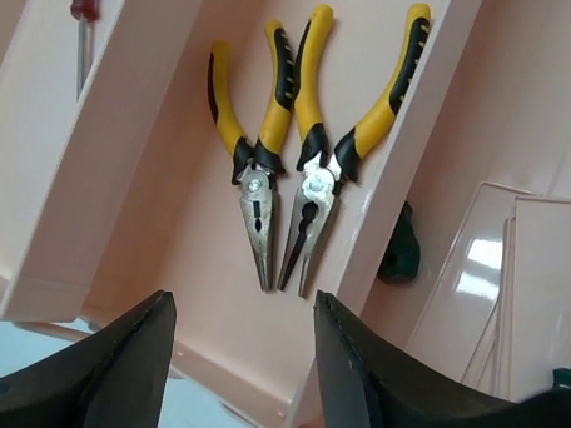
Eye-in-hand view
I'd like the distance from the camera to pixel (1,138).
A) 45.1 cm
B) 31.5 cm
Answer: B
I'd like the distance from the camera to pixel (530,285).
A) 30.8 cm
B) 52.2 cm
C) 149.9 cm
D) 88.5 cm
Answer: A
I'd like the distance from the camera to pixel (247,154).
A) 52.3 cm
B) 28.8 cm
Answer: B
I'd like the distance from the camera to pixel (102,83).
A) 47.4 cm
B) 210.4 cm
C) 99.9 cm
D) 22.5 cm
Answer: D
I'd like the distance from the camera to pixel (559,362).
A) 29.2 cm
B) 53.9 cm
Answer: A
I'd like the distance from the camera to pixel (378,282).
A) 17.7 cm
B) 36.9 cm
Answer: B
